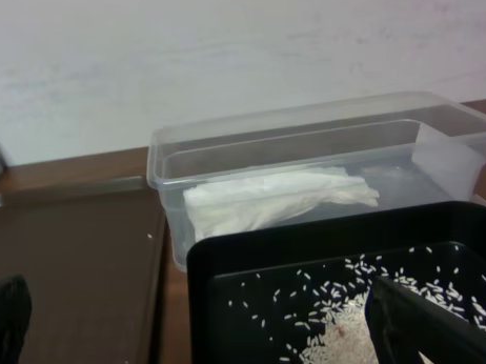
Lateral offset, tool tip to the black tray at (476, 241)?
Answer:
right 254 mm
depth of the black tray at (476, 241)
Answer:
approximately 306 mm
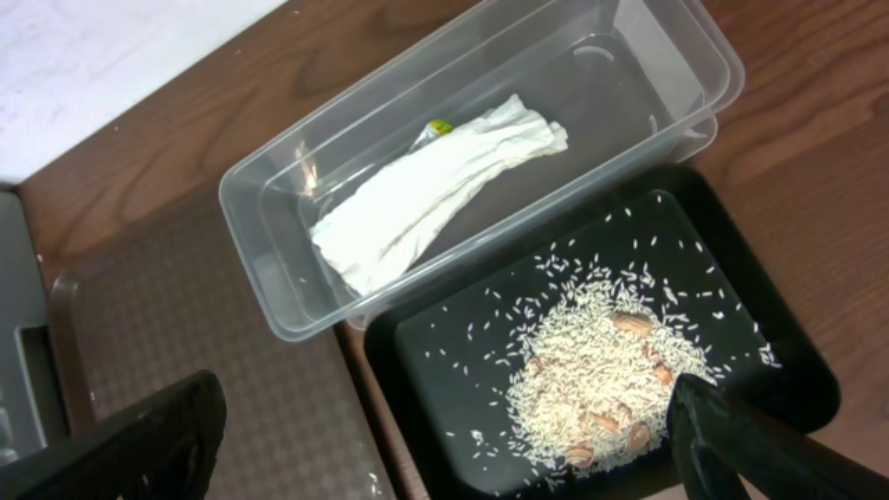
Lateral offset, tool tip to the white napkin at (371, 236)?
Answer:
left 55 mm
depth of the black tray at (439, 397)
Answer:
approximately 364 mm
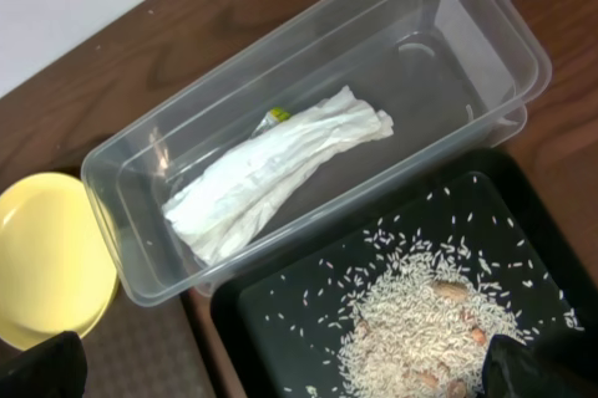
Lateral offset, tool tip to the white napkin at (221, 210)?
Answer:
left 52 mm
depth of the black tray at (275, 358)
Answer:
approximately 365 mm
